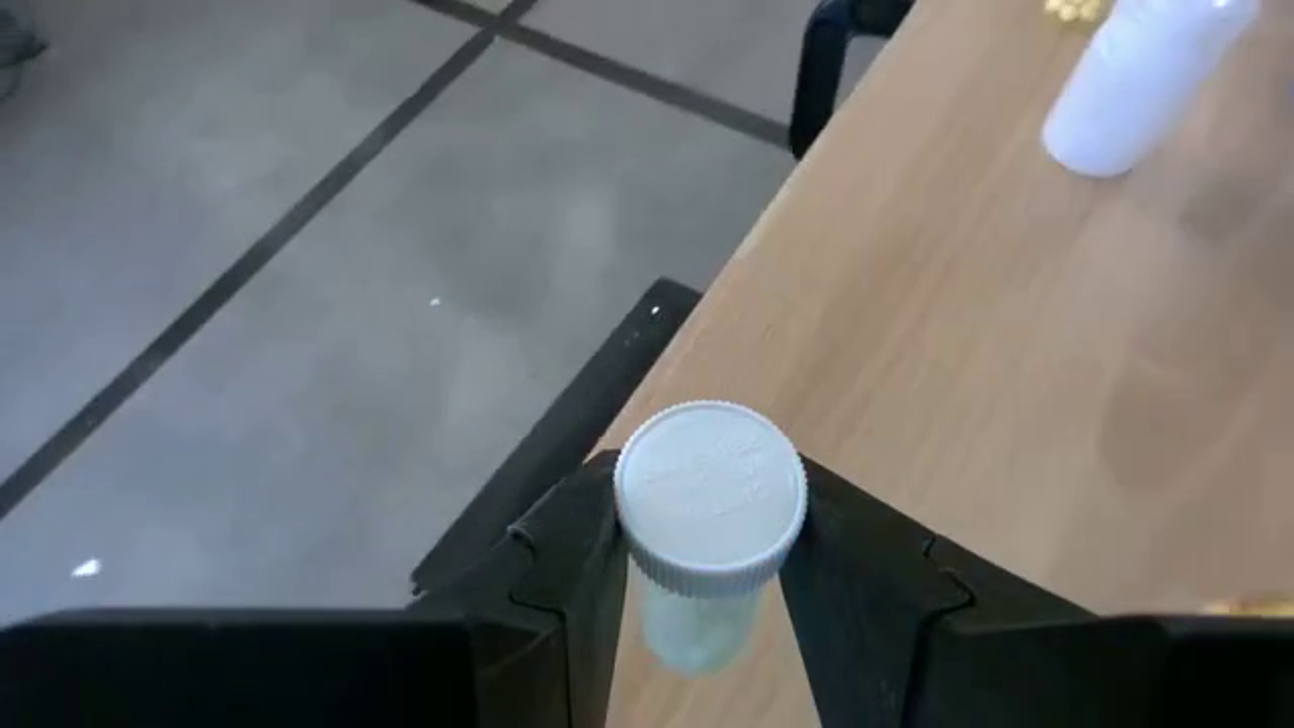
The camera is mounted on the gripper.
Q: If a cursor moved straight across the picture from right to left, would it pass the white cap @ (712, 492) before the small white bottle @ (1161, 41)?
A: no
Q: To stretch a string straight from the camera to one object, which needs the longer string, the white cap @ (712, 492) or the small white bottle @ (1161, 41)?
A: the small white bottle
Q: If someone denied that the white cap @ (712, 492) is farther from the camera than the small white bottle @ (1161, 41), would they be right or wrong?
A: right
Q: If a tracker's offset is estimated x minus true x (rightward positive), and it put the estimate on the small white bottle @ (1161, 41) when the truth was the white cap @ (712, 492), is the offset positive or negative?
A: positive
